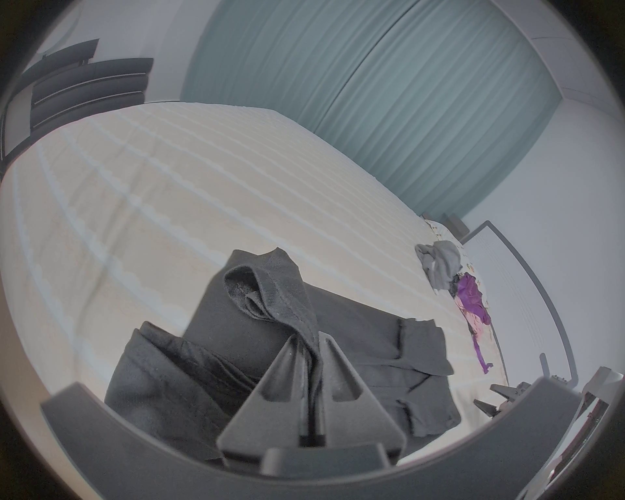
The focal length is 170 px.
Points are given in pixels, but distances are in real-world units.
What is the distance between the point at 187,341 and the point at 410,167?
171.4 cm

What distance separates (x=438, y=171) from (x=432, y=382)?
5.442ft

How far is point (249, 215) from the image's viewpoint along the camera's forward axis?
9.57 inches

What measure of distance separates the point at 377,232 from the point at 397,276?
15.1cm

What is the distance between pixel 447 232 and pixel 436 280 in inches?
36.10

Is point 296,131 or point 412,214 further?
point 412,214

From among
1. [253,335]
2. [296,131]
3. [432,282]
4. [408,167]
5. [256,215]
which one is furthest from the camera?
[408,167]

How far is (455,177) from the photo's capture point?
3.873 ft

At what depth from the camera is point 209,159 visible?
0.888 feet

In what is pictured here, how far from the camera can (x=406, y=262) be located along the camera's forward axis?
1.494 feet

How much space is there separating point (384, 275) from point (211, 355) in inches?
13.12

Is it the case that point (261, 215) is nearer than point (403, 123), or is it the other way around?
point (261, 215)

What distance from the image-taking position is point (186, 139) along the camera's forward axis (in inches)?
10.65

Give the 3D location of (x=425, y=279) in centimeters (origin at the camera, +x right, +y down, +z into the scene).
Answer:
(36.4, 9.3, 47.1)

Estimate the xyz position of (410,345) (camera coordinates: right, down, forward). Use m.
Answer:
(0.156, 0.150, 0.220)

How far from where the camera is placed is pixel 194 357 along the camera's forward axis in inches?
3.88

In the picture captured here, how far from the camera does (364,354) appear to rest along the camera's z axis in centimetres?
18.0

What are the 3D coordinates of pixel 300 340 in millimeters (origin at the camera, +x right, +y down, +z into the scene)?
(-6, 46, 80)

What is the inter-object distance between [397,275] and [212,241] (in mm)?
385

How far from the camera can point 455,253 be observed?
509 millimetres

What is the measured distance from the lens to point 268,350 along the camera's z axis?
0.437 ft

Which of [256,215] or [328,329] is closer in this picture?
[328,329]

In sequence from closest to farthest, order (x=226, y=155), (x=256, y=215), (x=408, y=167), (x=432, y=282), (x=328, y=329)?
(x=328, y=329), (x=256, y=215), (x=226, y=155), (x=432, y=282), (x=408, y=167)
